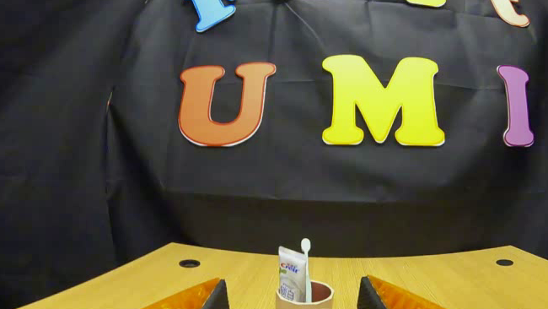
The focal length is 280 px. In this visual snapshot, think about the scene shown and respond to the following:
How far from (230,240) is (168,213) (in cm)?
20.5

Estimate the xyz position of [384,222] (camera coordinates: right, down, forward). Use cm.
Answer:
(28.9, 20.1, 64.2)

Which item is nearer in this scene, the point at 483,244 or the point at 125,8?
the point at 483,244

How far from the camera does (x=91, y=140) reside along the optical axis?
2.236ft

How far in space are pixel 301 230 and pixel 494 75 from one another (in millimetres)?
812

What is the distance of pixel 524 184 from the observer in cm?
55.7

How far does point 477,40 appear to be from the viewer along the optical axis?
64.9 centimetres

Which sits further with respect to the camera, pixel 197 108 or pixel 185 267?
pixel 197 108

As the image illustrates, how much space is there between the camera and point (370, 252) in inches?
25.29

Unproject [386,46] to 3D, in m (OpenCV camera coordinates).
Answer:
(0.332, -0.379, 0.711)

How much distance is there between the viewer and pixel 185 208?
0.72m

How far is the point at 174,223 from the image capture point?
0.73 metres

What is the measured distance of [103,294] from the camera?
358 millimetres

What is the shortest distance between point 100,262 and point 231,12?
1011 millimetres

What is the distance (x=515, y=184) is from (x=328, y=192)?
596 mm

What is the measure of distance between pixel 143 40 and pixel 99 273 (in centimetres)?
87.1

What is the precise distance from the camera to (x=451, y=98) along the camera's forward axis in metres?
0.66

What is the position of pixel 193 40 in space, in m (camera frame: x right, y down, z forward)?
(-0.278, -0.438, 0.811)

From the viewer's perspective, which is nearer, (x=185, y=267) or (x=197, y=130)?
(x=185, y=267)

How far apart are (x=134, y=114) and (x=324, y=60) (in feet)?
1.95

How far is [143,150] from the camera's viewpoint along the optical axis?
2.396ft
